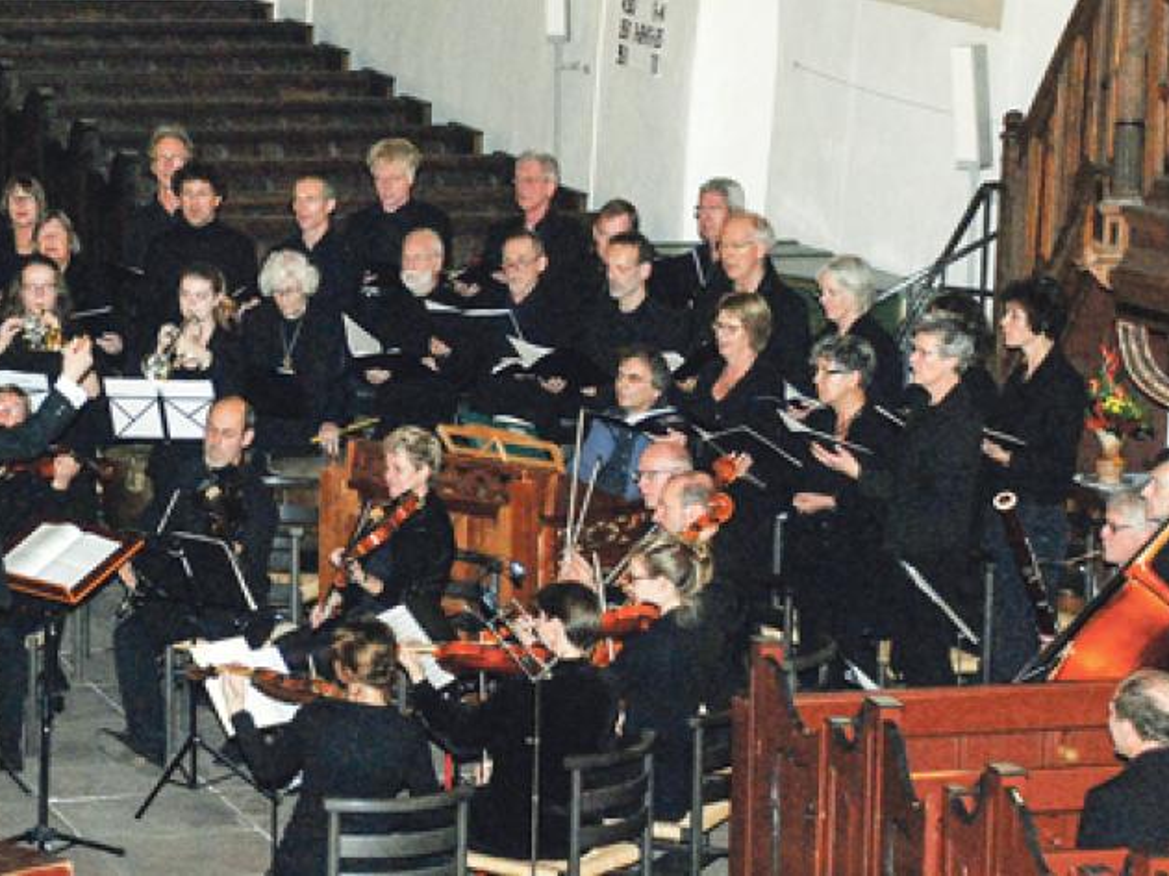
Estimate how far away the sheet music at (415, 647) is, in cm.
837.5
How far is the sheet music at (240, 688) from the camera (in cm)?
810.9
